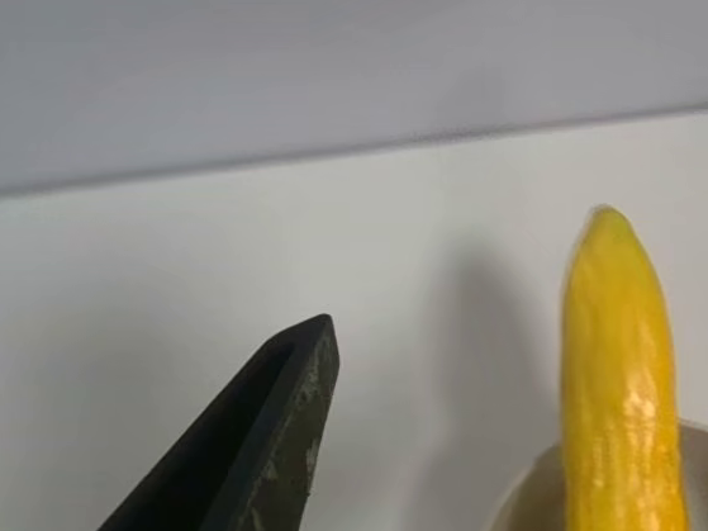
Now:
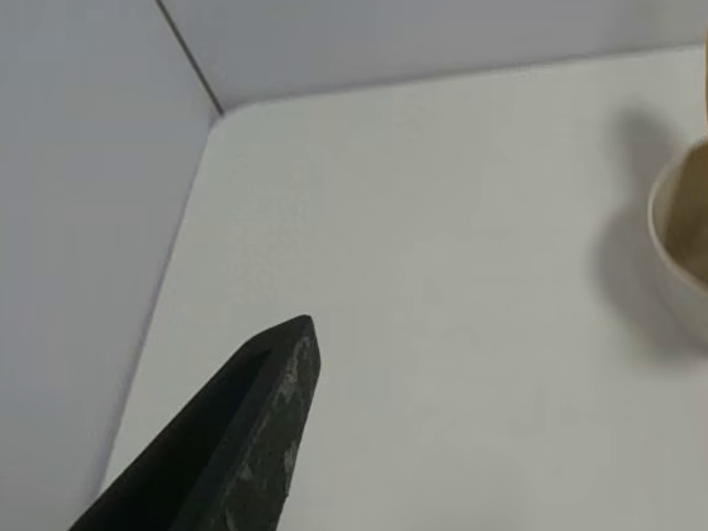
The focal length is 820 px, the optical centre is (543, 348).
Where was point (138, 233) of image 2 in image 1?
out of view
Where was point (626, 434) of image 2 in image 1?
out of view
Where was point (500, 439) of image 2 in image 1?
out of view
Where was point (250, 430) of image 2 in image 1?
on the gripper
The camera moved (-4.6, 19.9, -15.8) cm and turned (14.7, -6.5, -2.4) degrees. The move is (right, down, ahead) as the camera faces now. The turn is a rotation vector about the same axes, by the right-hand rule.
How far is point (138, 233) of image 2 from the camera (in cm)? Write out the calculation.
Match in image 1: out of view, so can't triangulate
Estimated depth ≈ 47.2 cm
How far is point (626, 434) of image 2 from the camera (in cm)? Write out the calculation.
Match in image 1: out of view, so can't triangulate
Estimated depth ≈ 38.8 cm
